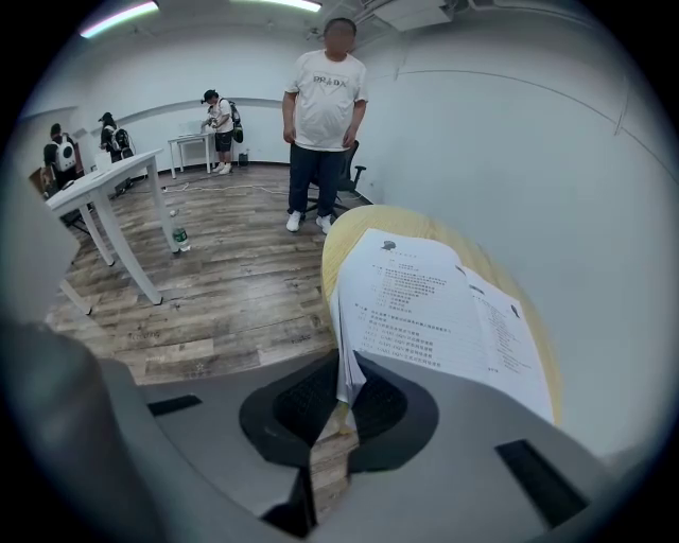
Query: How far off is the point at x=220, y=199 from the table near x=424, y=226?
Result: 2268 mm
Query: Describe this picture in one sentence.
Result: A wide-angle view past a gripper shows an open book on a rounded wooden surface, with several people and white tables in a room beyond.
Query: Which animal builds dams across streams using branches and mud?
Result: Beavers build dams across streams using branches and mud.
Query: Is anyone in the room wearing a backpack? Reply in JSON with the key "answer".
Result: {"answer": "yes"}
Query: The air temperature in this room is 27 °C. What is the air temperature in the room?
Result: 27 °C
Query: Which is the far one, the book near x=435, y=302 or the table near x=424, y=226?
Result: the table
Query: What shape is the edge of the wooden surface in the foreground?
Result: It has a rounded, curved edge.
